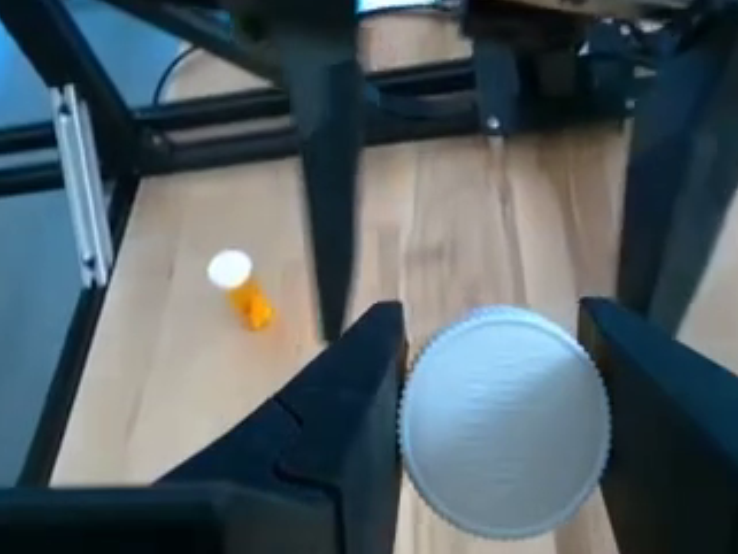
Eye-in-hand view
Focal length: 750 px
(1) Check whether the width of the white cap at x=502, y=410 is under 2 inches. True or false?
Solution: true
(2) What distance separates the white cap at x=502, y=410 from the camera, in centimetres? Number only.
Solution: 9.0
